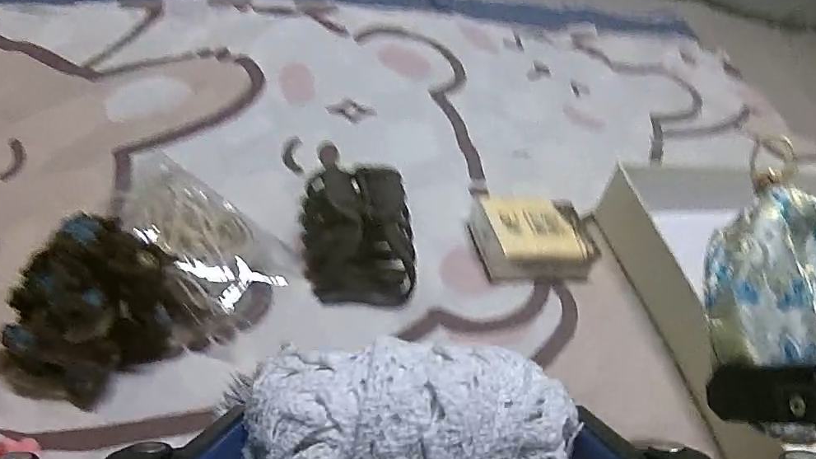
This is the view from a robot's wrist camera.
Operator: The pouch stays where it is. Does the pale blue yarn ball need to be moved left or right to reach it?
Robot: right
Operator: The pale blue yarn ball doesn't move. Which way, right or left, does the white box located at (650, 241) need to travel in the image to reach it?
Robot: left
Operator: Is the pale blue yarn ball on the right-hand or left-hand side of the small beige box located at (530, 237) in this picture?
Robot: left
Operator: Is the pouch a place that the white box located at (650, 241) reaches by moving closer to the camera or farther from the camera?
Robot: closer
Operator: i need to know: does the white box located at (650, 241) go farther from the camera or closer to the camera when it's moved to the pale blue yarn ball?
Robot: closer
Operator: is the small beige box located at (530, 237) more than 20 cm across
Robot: no
